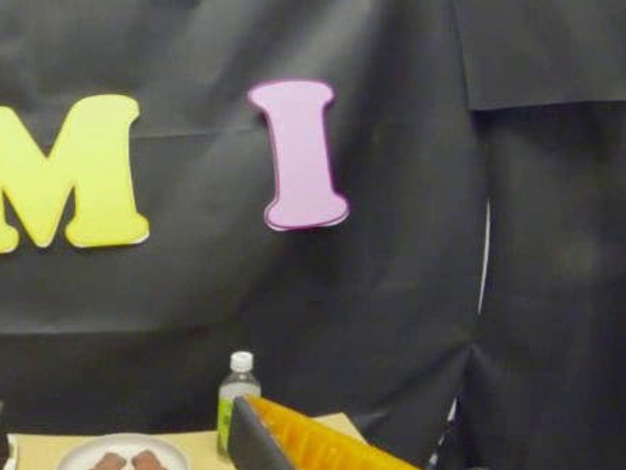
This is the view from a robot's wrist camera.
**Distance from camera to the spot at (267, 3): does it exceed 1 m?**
no

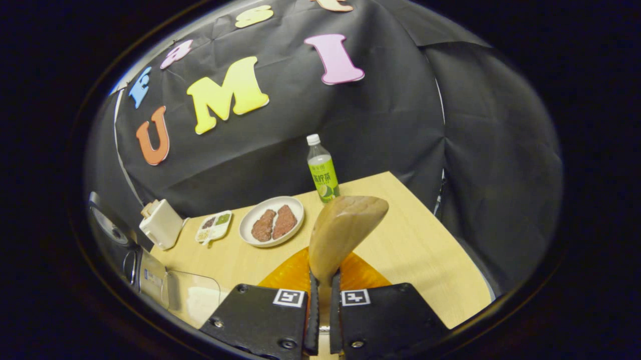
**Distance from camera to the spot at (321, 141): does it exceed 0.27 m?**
yes

